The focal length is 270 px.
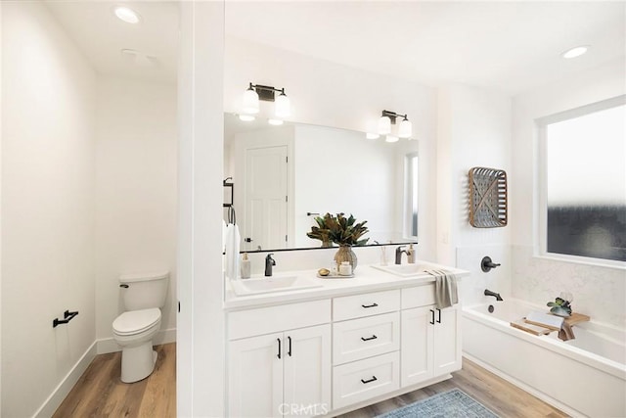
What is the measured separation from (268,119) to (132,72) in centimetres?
142

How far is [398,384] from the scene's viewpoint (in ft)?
6.09

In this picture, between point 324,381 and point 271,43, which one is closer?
point 324,381

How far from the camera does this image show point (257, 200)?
6.68 feet

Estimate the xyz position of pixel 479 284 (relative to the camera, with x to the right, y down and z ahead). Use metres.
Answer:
(1.76, 0.79, 2.80)

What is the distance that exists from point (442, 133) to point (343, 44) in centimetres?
138

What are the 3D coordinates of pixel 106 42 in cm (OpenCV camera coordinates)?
(-154, -124, 197)

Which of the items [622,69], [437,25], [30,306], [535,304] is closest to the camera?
[30,306]

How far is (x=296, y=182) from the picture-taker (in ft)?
7.04

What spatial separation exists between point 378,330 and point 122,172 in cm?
261

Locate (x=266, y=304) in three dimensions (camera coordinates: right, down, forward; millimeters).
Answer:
(-260, 536, 1485)

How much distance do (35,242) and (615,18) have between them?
398cm

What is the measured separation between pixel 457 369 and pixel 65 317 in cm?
295

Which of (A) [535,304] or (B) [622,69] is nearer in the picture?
(B) [622,69]

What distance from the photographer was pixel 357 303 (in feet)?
5.67

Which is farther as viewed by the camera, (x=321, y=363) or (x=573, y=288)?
(x=573, y=288)

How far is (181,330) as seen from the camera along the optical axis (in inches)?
48.1

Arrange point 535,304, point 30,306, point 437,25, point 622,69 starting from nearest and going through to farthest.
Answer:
1. point 30,306
2. point 437,25
3. point 622,69
4. point 535,304

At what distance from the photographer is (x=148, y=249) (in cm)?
258

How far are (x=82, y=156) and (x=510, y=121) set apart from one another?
4.24m

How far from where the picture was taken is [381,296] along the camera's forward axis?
5.95 ft

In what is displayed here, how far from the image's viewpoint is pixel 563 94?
2590 mm

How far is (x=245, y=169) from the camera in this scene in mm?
2027
